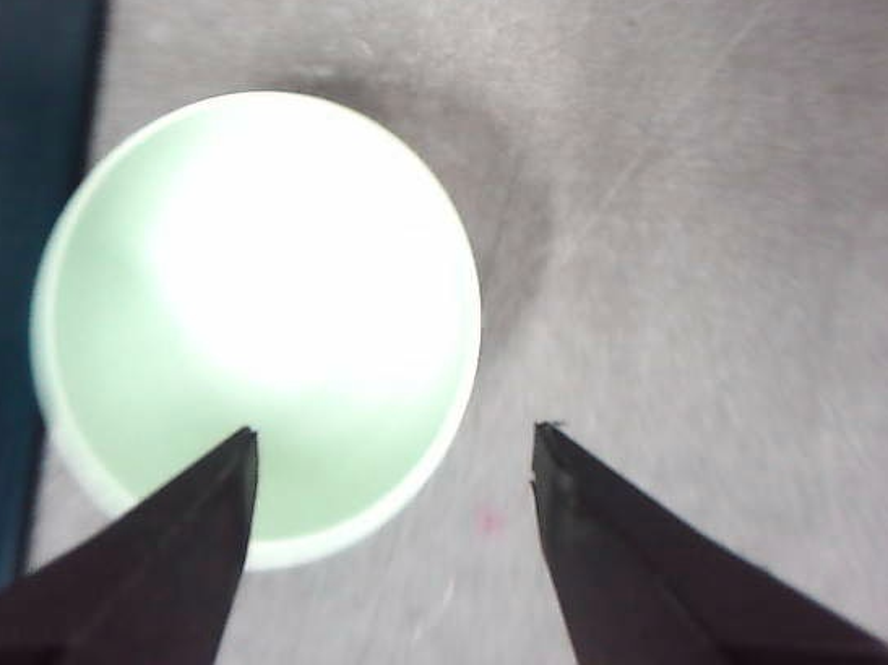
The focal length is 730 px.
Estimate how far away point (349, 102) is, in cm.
27.4
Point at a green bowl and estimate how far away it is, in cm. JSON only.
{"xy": [260, 266], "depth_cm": 27.6}
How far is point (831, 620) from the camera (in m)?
0.07
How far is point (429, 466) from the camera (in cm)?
20.8
